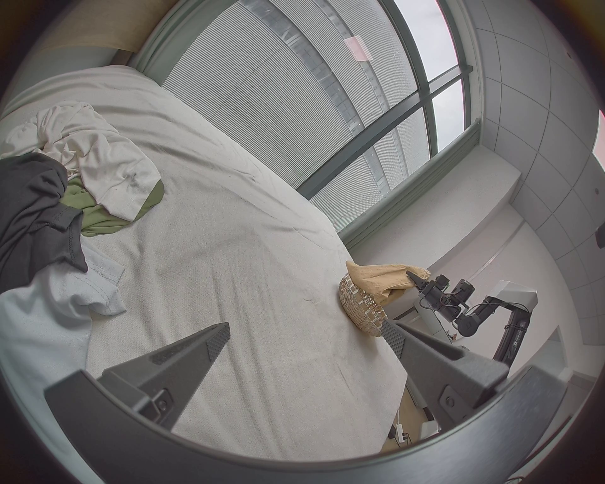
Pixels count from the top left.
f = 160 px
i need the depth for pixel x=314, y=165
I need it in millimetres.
1348 mm
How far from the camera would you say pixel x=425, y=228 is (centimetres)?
171.7 cm
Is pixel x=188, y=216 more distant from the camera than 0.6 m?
no
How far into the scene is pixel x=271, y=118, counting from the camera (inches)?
36.9 in
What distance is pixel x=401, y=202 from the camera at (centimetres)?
177.3 cm
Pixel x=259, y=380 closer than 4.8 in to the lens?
no
